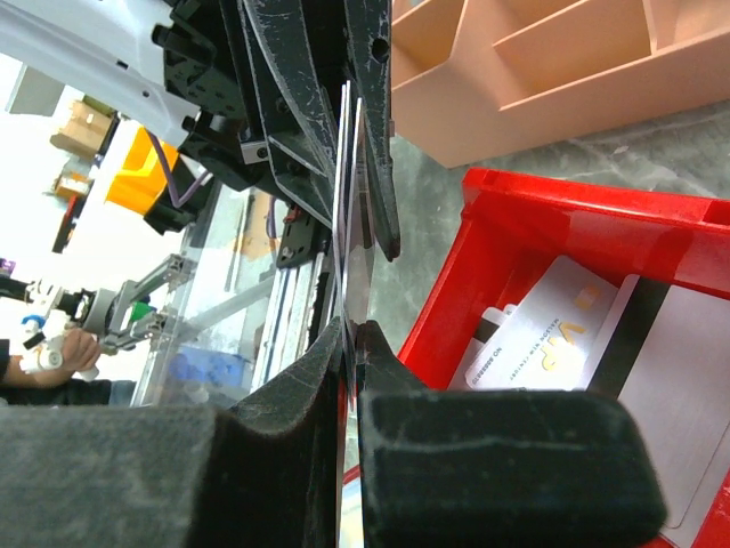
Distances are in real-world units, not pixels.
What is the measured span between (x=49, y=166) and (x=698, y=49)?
3.189 meters

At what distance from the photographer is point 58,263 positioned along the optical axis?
2407 mm

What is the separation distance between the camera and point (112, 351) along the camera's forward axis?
105.7 centimetres

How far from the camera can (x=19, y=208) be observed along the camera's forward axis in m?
2.474

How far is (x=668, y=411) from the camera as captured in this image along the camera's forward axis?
0.560 ft

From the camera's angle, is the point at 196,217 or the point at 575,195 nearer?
the point at 575,195

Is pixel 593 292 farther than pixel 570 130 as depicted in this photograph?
No

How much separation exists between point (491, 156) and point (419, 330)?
143 mm

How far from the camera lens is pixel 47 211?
252.8 cm

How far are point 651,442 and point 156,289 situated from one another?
981 mm

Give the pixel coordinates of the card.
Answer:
(354, 206)

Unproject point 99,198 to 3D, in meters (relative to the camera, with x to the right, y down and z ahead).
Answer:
(-1.478, -0.392, 2.400)

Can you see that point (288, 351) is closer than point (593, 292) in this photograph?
No

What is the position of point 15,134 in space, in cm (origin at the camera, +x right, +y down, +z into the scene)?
(-202.5, -77.2, 250.8)

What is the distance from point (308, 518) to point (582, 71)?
10.78 inches

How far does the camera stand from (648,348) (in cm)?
18.2

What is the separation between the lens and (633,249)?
0.167 m

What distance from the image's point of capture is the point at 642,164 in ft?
0.744
